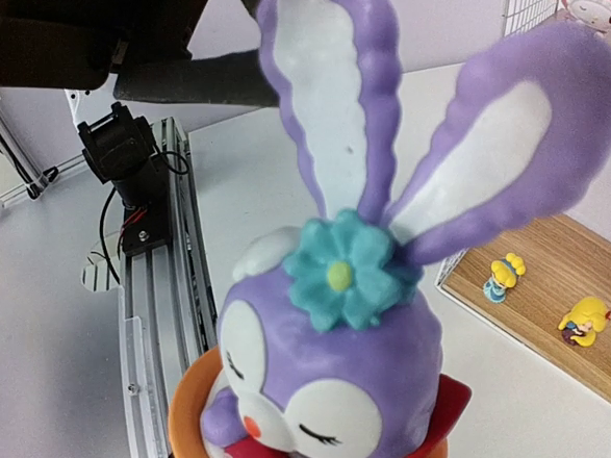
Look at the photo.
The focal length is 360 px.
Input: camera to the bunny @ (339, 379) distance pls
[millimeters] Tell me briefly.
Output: The bunny @ (339, 379) lies at roughly 53 mm from the camera.
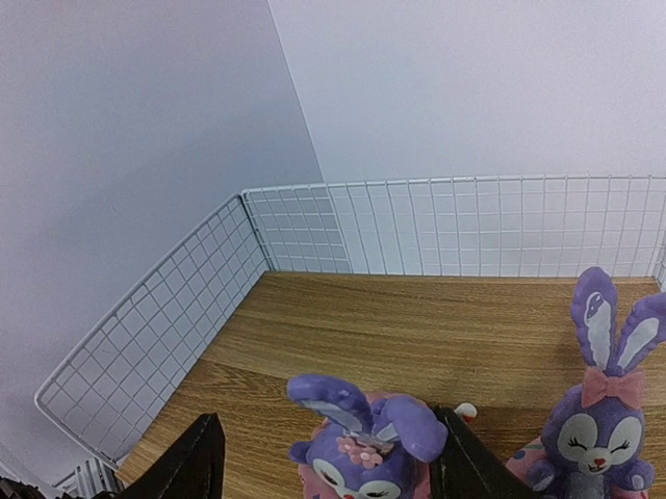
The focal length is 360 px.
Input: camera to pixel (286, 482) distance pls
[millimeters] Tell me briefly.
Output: Pixel (286, 482) lies at roughly 136 mm from the camera.
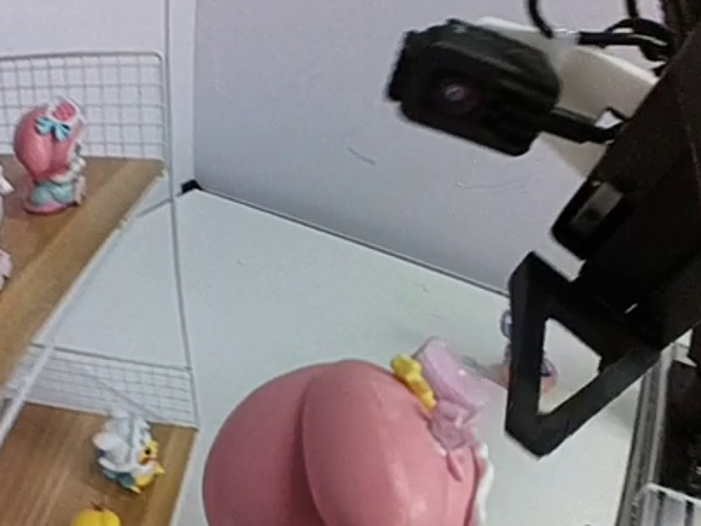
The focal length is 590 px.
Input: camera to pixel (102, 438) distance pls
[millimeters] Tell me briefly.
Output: Pixel (102, 438) lies at roughly 381 mm from the camera.
